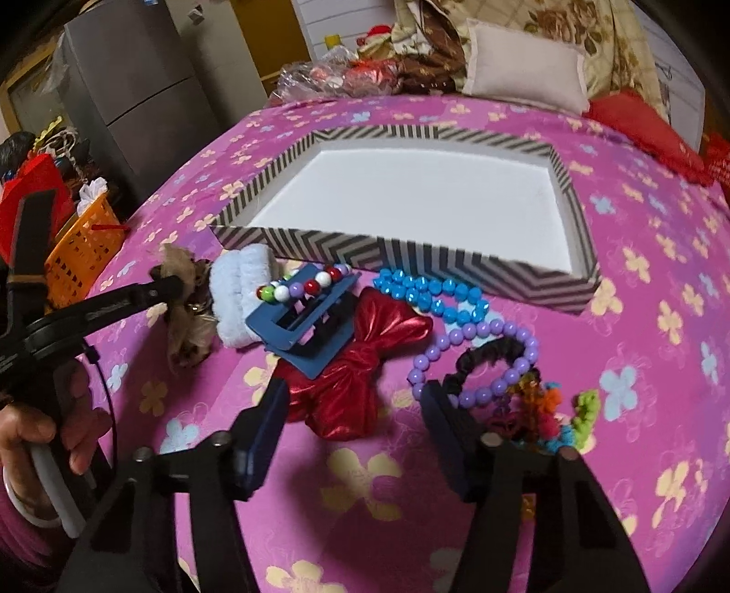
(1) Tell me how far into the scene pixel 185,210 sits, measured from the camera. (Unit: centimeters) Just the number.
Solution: 39.8
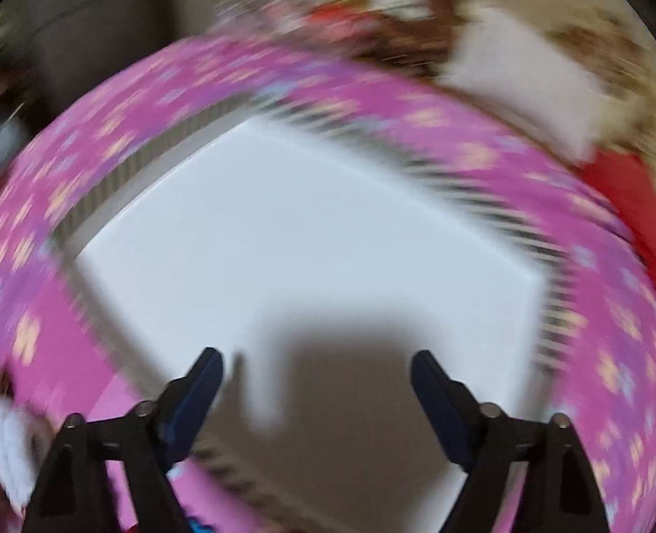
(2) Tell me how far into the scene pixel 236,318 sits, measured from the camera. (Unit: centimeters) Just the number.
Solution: 14.8
